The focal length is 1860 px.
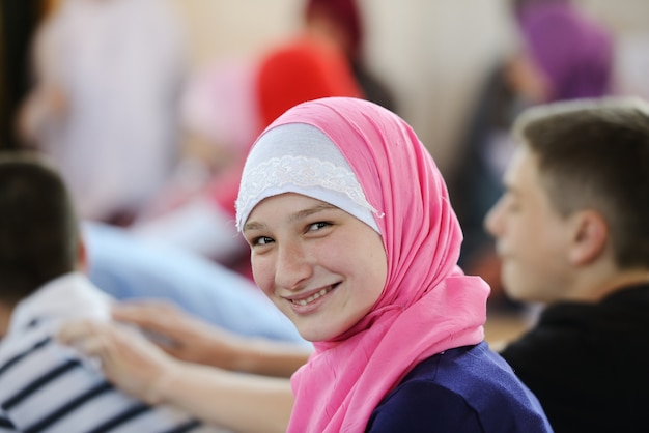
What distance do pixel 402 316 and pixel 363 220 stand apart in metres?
0.12

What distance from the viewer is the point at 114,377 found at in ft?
9.18

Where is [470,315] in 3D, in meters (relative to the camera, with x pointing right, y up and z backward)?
(0.17, -0.12, -2.17)

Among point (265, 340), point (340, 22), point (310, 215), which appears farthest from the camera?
point (340, 22)

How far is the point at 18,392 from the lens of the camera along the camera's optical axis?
2730mm

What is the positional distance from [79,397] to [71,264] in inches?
18.4

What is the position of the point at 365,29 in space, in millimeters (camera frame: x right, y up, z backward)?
(209, 956, -9513)

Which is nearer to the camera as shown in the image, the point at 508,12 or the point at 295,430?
the point at 295,430

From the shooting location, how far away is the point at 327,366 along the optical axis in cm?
228

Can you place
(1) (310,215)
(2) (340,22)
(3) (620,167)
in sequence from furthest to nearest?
(2) (340,22) → (3) (620,167) → (1) (310,215)

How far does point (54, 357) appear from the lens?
111 inches

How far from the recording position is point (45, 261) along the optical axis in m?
3.14

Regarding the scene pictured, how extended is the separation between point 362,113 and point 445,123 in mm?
8012

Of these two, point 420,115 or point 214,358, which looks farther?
point 420,115

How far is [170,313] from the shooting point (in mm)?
3277

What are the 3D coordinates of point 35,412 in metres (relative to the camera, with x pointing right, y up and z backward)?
(-0.42, -0.29, -2.72)

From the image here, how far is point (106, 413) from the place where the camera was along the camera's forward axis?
2742 millimetres

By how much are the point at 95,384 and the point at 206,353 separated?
467 millimetres

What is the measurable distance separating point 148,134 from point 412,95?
5.45 ft

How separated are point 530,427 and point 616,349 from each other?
67cm

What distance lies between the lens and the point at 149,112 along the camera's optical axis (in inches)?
366

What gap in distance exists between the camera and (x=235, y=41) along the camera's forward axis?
9956 mm

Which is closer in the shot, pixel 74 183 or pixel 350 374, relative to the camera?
pixel 350 374
